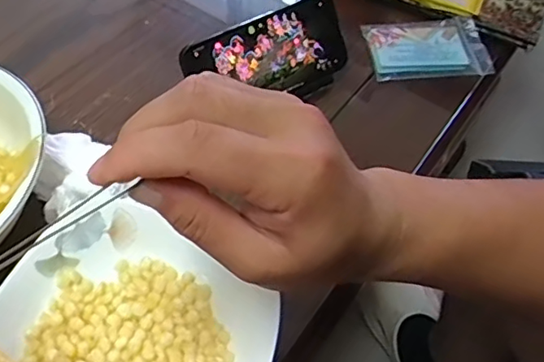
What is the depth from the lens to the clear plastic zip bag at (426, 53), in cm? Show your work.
Edge pixels: (369, 53), (486, 47)
Actual span parallel to the image plane ≈ 12.2 cm
Apparent span = √((486 - 369)² + (53 - 47)²) = 117 px
Focal length ≈ 570 px
Depth = focal length · actual span / apparent span = 570 · 12.2 / 117 = 59.4 cm
